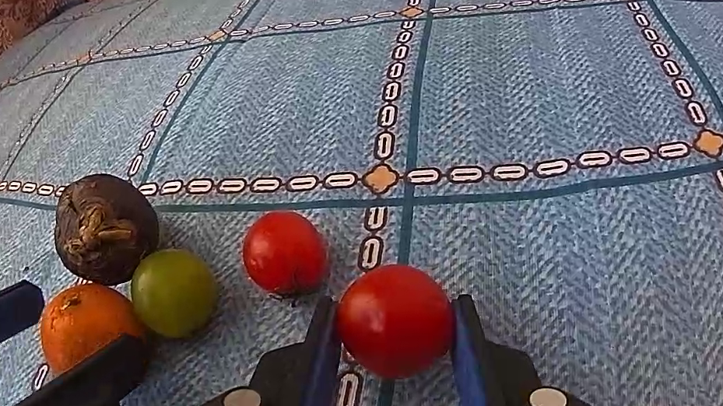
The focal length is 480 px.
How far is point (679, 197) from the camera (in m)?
0.143
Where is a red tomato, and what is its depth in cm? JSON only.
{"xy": [397, 322], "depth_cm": 10.7}
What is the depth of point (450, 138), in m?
0.185
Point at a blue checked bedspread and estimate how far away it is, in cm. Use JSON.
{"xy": [682, 185], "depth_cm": 14.5}
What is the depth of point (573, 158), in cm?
16.5
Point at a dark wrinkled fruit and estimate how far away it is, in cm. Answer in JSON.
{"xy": [107, 224], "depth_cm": 13.7}
